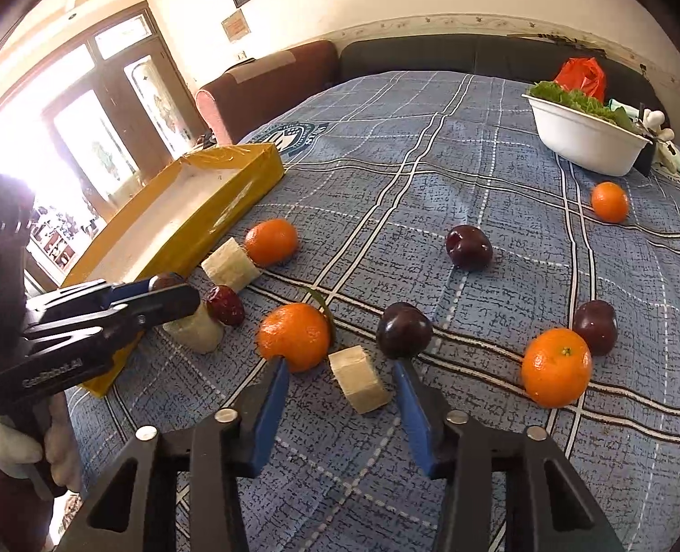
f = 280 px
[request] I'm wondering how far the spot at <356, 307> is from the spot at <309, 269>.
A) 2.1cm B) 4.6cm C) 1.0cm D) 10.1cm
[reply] B
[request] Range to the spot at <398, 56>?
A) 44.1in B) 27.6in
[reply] A
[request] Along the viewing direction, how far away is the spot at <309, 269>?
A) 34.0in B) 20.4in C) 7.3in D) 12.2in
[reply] C
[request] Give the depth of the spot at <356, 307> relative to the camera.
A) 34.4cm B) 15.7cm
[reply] B
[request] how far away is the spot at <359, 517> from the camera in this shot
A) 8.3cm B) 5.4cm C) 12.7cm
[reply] A
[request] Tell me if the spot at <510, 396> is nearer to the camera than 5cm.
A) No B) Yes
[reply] A
